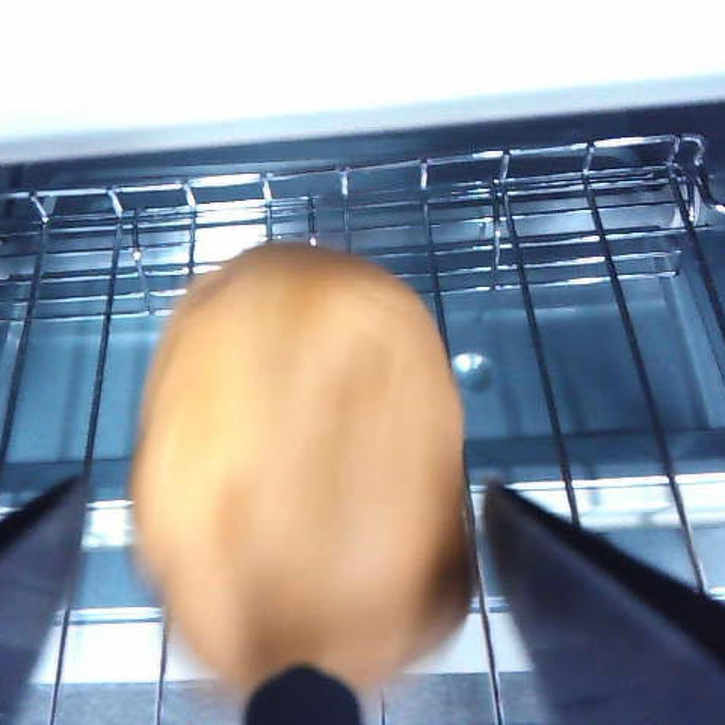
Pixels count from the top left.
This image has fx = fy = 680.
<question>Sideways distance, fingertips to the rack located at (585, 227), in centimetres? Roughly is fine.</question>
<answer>Right 11cm.</answer>
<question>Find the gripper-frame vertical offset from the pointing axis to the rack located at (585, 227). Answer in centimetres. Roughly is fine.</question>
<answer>Up 3cm.</answer>
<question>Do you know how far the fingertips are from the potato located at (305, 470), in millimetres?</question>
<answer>56mm.</answer>
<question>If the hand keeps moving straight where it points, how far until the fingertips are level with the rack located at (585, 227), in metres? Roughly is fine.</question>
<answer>0.14m.</answer>
